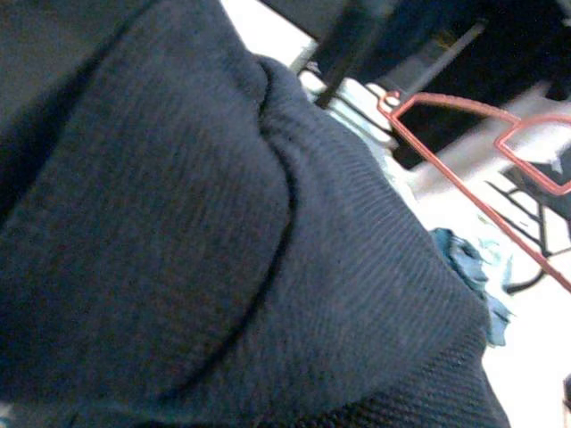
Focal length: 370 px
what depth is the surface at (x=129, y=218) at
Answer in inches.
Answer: approximately 2.6 inches
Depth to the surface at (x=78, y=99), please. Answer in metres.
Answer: approximately 0.067 metres
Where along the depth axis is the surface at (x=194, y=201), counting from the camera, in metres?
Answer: approximately 0.069 metres
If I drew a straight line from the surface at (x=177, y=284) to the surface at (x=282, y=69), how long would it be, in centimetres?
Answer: approximately 4.9 centimetres
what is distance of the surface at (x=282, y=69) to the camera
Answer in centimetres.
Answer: approximately 7.7 centimetres
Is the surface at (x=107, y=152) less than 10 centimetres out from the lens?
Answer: yes
